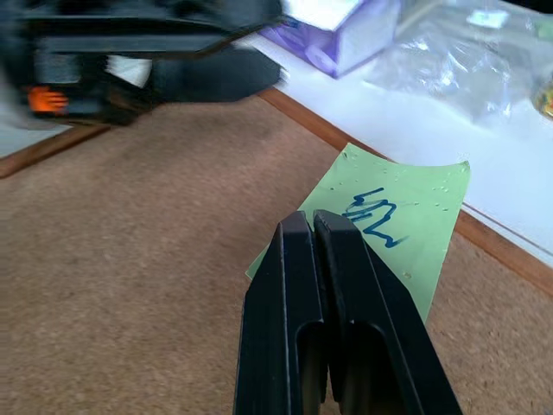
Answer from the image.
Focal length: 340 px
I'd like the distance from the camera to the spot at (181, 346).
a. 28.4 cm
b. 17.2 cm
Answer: b
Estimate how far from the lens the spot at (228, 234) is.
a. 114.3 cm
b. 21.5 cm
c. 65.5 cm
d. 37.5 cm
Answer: b
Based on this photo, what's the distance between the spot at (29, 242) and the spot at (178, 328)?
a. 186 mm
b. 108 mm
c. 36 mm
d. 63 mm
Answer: b
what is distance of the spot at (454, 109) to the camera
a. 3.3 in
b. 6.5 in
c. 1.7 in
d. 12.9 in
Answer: d
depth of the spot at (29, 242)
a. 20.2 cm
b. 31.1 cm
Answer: a
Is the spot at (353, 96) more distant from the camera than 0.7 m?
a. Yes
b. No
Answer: b
